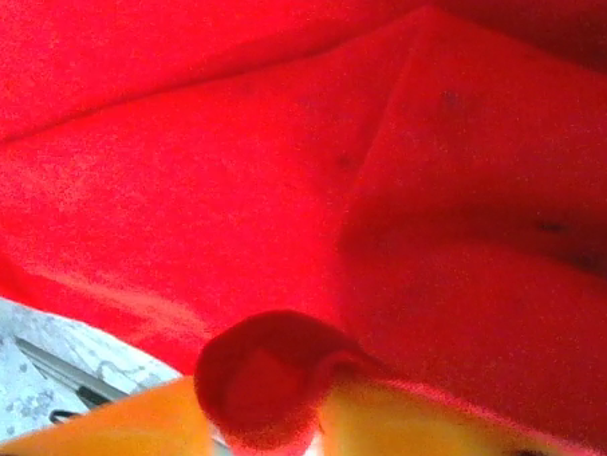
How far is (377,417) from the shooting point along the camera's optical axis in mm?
77

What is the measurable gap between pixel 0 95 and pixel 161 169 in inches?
3.83

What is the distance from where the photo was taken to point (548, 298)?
0.101 meters

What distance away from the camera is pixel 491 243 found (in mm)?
105

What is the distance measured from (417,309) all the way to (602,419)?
0.119ft

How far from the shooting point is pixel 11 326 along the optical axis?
628 mm

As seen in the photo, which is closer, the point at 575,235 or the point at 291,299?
the point at 575,235

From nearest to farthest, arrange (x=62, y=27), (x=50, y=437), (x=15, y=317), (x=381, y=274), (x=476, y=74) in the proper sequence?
(x=50, y=437) < (x=476, y=74) < (x=381, y=274) < (x=62, y=27) < (x=15, y=317)

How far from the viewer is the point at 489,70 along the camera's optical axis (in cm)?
9.1

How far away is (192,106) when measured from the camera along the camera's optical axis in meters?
0.141

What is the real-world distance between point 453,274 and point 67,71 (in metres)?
0.138

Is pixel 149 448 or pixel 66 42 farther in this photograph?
pixel 66 42

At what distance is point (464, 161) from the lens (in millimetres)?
99

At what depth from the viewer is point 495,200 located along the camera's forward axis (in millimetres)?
101

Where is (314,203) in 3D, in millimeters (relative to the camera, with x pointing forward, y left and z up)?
(133, -2, 6)

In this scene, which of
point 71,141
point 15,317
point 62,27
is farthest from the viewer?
point 15,317

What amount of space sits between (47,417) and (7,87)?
27.74 inches

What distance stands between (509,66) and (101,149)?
0.131 meters

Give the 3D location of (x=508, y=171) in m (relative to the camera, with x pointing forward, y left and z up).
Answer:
(0.096, -0.036, 0.010)

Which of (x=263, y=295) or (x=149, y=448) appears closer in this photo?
(x=149, y=448)

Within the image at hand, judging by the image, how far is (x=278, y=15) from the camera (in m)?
0.112

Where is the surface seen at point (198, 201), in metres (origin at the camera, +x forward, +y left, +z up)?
(0.158, 0.032, 0.008)

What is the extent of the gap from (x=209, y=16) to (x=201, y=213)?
0.061 metres
